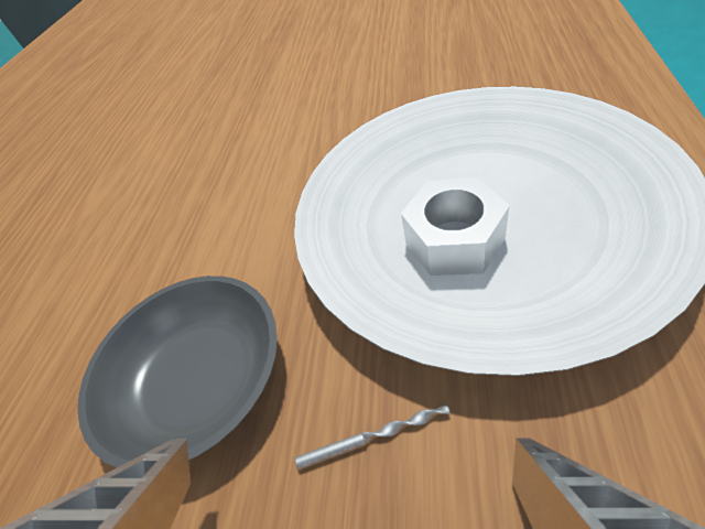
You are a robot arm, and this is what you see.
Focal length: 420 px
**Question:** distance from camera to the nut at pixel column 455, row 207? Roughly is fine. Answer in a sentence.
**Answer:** The nut at pixel column 455, row 207 appears at a camera distance of 0.19m.

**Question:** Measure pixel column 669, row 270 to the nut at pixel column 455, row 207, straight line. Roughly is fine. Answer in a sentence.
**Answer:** The estimated distance from the nut at pixel column 455, row 207 to pixel column 669, row 270 is 0.08m.

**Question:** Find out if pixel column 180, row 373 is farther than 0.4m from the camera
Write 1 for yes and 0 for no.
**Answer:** 0

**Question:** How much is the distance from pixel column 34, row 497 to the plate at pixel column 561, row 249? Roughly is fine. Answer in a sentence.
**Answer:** The estimated distance from the plate at pixel column 561, row 249 to pixel column 34, row 497 is 0.23m.

